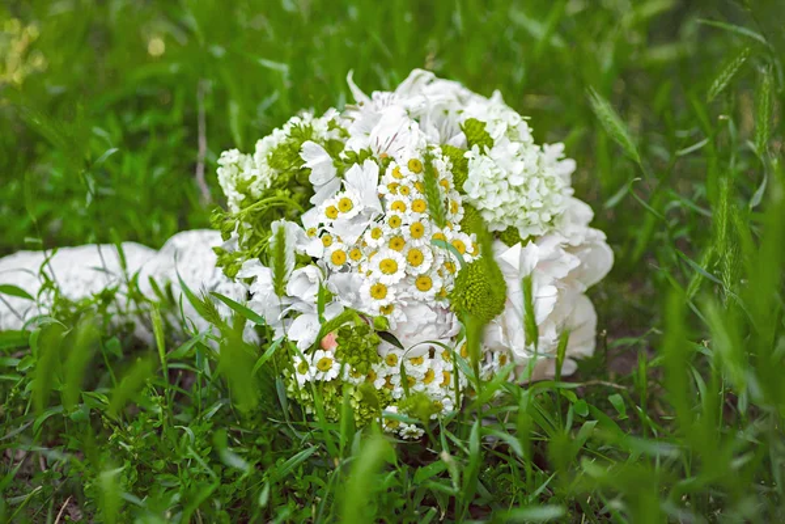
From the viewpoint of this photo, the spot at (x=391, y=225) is 72.6 centimetres away.
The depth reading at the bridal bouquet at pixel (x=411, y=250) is 72.8 centimetres.
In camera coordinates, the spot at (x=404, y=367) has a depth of 73.1 centimetres.
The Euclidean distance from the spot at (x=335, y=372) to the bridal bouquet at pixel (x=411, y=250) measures 9.0 centimetres.
